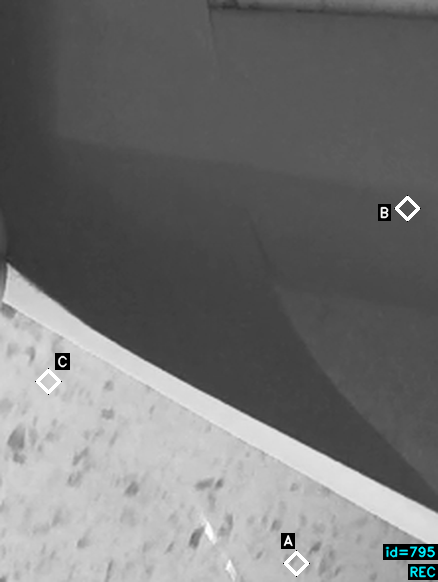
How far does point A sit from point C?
About 0.064 m.

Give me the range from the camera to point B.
About 0.118 m.

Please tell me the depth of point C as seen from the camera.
About 0.122 m.

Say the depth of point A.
About 0.151 m.

